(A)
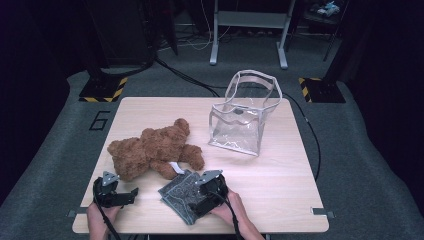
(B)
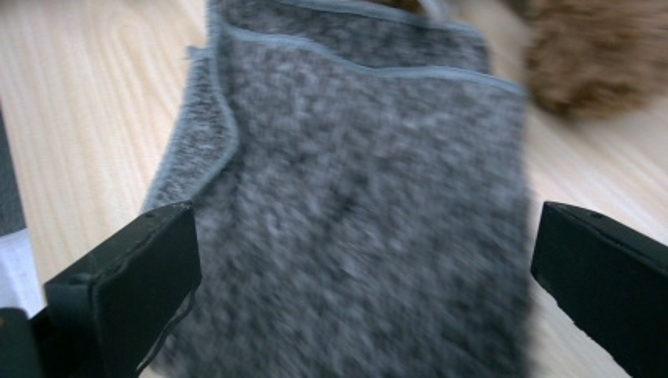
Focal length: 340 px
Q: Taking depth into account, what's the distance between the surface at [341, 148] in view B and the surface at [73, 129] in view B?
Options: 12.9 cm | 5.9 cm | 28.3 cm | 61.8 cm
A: 12.9 cm
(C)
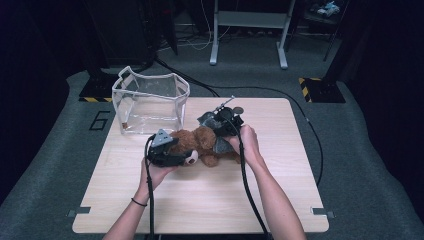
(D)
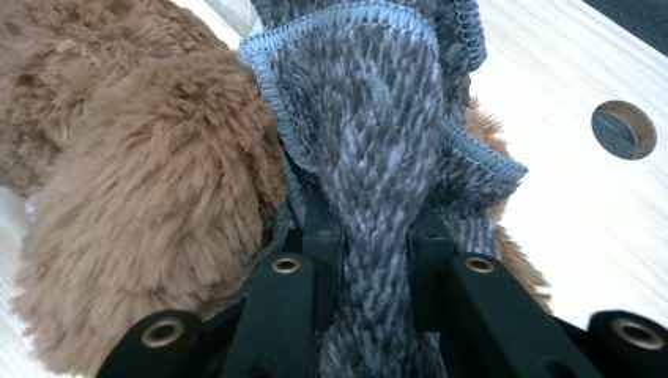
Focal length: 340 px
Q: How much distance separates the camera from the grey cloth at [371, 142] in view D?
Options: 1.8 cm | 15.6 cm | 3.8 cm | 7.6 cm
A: 7.6 cm
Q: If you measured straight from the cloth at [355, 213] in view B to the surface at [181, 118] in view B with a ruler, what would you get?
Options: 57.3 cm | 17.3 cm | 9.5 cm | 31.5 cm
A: 9.5 cm
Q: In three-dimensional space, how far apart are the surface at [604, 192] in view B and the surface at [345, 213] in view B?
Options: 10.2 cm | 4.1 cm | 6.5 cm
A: 10.2 cm
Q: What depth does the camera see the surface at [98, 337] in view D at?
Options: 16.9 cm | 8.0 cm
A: 8.0 cm
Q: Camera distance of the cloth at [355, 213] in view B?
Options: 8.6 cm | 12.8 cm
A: 12.8 cm
